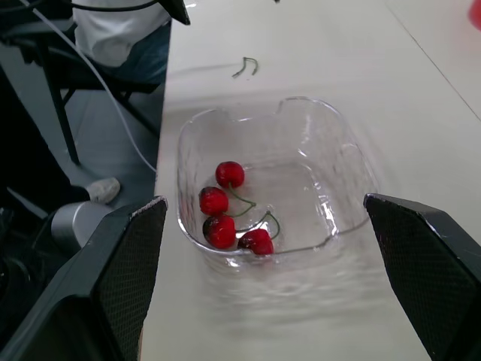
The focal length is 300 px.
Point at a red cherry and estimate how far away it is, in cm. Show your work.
Location: (229, 172)
Opposite edges: (216, 174), (243, 174)
Apparent span = 243 - 216 = 27 px
Actual span ≈ 2.9 cm
Depth = focal length · actual span / apparent span = 300 · 2.9 / 27 = 32.2 cm
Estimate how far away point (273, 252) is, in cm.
26.4
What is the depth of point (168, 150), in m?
0.354
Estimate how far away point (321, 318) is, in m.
0.237
